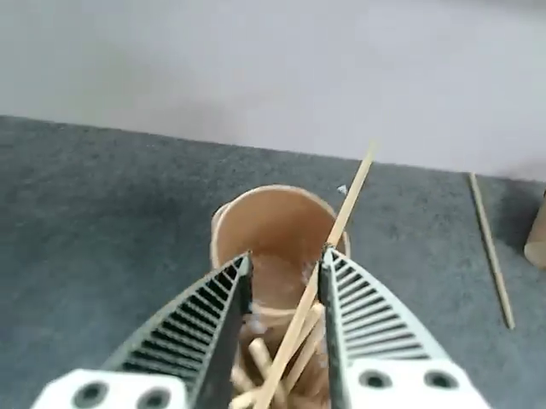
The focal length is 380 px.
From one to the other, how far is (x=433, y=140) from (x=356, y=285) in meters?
0.372

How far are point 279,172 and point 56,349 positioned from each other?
0.920ft

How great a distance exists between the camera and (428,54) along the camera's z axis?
0.338m

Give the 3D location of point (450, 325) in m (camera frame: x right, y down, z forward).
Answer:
(0.171, 0.116, 0.370)

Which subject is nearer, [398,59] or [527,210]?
[398,59]

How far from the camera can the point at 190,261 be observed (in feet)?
1.258

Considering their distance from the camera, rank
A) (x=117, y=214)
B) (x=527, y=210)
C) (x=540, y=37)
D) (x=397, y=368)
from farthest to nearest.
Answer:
1. (x=527, y=210)
2. (x=117, y=214)
3. (x=540, y=37)
4. (x=397, y=368)

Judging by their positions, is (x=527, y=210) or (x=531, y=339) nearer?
(x=531, y=339)

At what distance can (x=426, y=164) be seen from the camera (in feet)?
1.537

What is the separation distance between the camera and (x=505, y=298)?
0.385 m

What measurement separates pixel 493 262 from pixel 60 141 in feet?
1.640

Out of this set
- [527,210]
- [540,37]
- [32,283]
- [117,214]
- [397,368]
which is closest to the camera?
[397,368]

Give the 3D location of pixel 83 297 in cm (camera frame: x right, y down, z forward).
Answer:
(-17.4, 8.6, 35.6)

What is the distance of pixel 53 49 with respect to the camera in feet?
1.230

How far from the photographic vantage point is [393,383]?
0.239ft

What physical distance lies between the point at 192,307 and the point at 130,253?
0.306m

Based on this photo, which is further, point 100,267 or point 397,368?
point 100,267

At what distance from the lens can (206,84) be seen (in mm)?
394

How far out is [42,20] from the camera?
34.7cm

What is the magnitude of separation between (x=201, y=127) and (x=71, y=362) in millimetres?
270

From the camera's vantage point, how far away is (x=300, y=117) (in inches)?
16.55

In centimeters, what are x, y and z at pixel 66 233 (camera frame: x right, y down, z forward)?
(-20.7, 2.9, 38.8)

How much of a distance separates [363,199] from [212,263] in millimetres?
187
